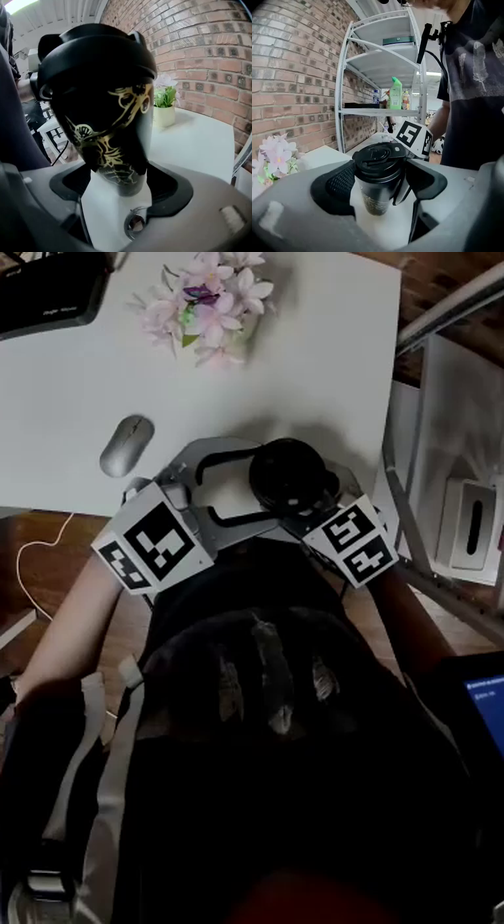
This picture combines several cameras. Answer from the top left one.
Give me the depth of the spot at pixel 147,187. 12.5 cm
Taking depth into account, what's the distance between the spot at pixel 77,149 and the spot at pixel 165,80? 30.0 cm
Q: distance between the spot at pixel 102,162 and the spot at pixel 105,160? 0.3 cm
